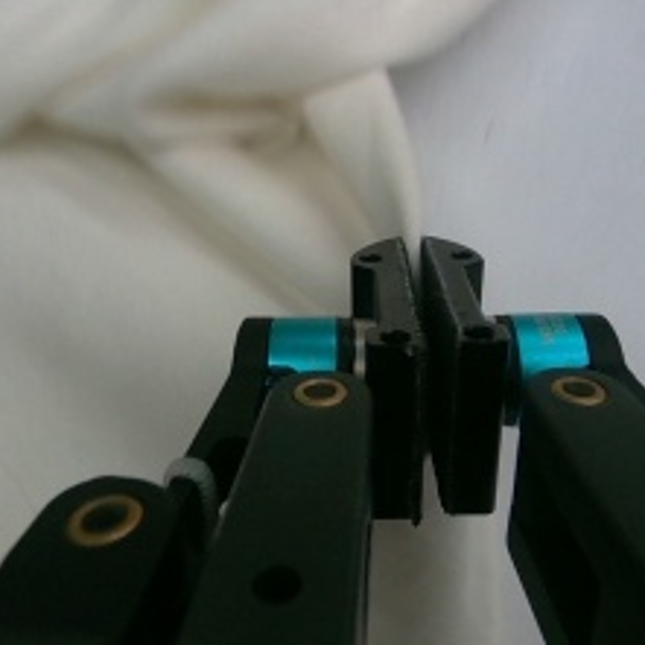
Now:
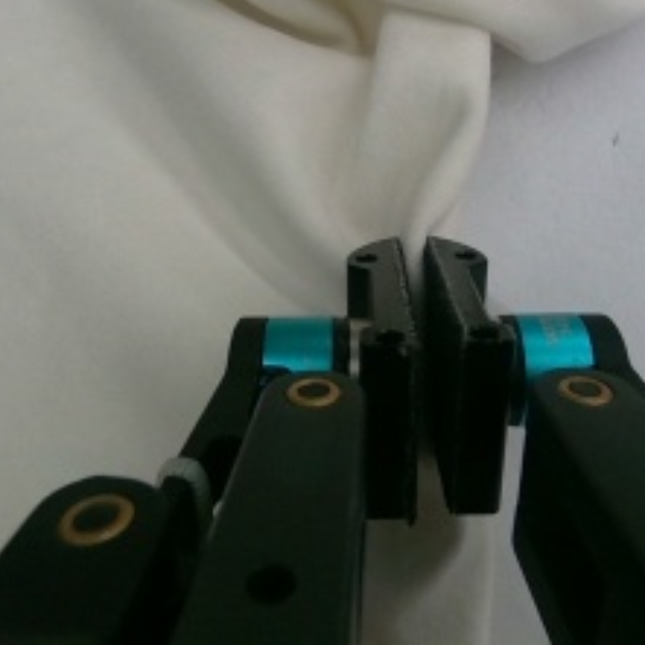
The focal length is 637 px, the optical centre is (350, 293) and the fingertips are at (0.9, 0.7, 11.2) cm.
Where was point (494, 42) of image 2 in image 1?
[390, 71]
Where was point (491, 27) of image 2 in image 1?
[384, 62]
